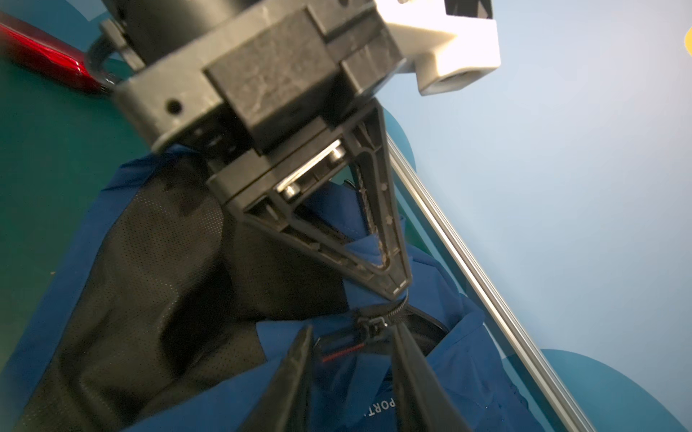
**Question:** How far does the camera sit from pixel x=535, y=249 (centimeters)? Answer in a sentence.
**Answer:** From the viewpoint of this photo, pixel x=535, y=249 is 45.4 centimeters away.

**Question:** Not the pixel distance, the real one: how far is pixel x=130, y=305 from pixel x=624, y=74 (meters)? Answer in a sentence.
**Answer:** Between pixel x=130, y=305 and pixel x=624, y=74, the distance is 0.679 meters.

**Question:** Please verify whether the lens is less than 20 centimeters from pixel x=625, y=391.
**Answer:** Nope

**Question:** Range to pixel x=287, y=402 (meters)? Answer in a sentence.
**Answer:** The range from the camera to pixel x=287, y=402 is 0.061 meters.

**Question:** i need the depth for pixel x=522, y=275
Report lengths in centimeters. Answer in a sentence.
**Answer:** Pixel x=522, y=275 appears at a camera distance of 47.0 centimeters.

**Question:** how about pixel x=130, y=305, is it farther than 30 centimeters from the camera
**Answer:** Nope

